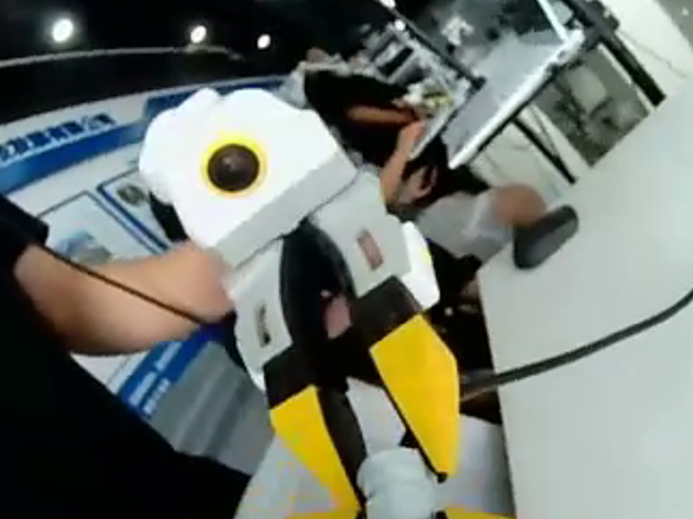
Does point (282, 65) lie beyond 290 cm of the camera? Answer yes or no.
Yes.
Depth estimate for point (329, 204), please. Tell me briefly.
The camera's distance to point (329, 204) comes out to 19.9 cm.
Compare point (185, 414) with point (410, 505): which one is closer to the camera? Use a full sentence.
Of point (185, 414) and point (410, 505), the one in front from the camera's view is point (410, 505).
What depth does the camera see point (505, 397) at? Use a full sentence.
In this image, the depth of point (505, 397) is roughly 38.6 cm.
I'd like the distance from the camera to point (588, 470). Tell me briefly.
The distance between the lens and point (588, 470) is 24.9 cm.
Distance of point (588, 470) relative to point (24, 181)? Use a full sentence.
A string stretched from point (24, 181) to point (588, 470) would measure 202.0 cm.
How far away does point (24, 181) sit from the point where this was shot? Tell me briefly.
The depth of point (24, 181) is 151.5 cm.
